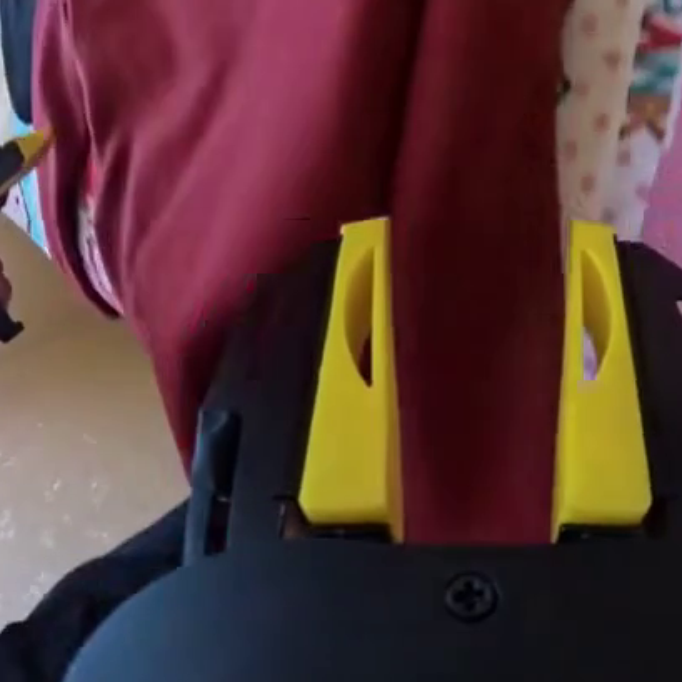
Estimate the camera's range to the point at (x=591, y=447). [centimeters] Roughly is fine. About 7 cm.
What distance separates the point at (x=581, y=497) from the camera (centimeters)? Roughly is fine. About 6 cm.
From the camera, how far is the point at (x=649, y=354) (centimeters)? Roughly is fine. About 7 cm.
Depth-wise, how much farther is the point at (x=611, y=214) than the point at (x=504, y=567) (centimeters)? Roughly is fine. About 12 cm.
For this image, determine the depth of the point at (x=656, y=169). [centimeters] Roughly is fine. About 15 cm.
